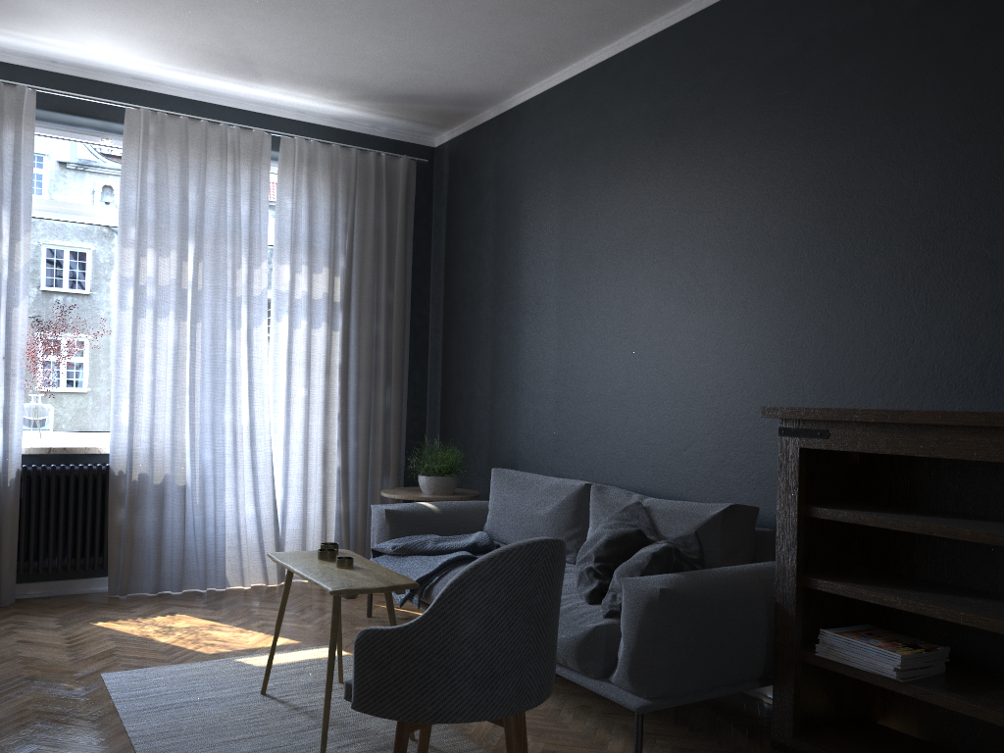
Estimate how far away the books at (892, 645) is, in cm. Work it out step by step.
Edges: (821, 629), (948, 657)
Real size ≈ 40.9 cm
Apparent size = sqrt((948 - 821)^2 + (657 - 629)^2) = 130 px
Focal length ≈ 870 px
Distance = focal length * real size / apparent size = 870 * 40.9 / 130 = 273.7 cm
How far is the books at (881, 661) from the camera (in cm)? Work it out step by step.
Edges: (816, 650), (947, 661)
Real size ≈ 41.3 cm
Apparent size = sqrt((947 - 816)^2 + (661 - 650)^2) = 131 px
Distance = focal length * real size / apparent size = 870 * 41.3 / 131 = 274.3 cm
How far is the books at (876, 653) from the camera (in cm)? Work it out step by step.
Edges: (820, 643), (948, 647)
Real size ≈ 40.2 cm
Apparent size = sqrt((948 - 820)^2 + (647 - 643)^2) = 128 px
Distance = focal length * real size / apparent size = 870 * 40.2 / 128 = 273.2 cm
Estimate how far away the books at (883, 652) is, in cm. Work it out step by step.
Edges: (816, 645), (948, 655)
Real size ≈ 41.5 cm
Apparent size = sqrt((948 - 816)^2 + (655 - 645)^2) = 132 px
Distance = focal length * real size / apparent size = 870 * 41.5 / 132 = 273.5 cm
